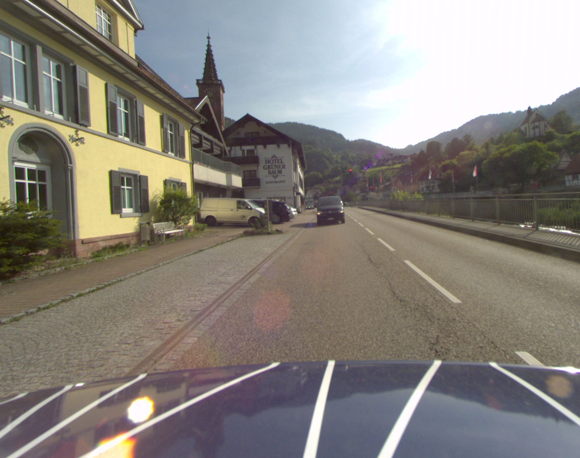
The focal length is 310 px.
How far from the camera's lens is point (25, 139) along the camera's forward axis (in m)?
9.38

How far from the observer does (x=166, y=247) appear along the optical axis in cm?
1294

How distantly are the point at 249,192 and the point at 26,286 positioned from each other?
34926mm

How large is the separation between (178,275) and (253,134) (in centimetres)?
3779

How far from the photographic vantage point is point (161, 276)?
8216 millimetres

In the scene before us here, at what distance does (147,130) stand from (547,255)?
1533 cm

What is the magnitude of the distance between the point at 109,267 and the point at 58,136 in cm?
420

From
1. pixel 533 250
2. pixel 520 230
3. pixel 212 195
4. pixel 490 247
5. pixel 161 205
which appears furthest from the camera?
pixel 212 195

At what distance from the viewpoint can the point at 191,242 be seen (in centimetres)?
1440

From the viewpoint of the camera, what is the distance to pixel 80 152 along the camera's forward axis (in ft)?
35.5

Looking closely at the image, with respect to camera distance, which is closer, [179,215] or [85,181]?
[85,181]

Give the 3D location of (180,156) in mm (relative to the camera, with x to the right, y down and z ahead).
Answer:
(-5611, -3904, 17446)

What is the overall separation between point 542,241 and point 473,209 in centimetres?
572

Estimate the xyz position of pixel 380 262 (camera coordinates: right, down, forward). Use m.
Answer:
(2.59, 0.93, 8.53)

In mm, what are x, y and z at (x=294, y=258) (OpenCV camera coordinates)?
(236, 883, 9680)

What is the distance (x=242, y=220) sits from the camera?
21830mm

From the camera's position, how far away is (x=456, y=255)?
865 centimetres

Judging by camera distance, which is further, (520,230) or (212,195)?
(212,195)

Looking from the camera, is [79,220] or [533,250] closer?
[533,250]

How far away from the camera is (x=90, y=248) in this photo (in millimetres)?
11178

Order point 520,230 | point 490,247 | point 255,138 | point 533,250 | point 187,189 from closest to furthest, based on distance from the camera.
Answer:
point 533,250
point 490,247
point 520,230
point 187,189
point 255,138

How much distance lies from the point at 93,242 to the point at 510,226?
14.7 metres

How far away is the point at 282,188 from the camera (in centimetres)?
4157
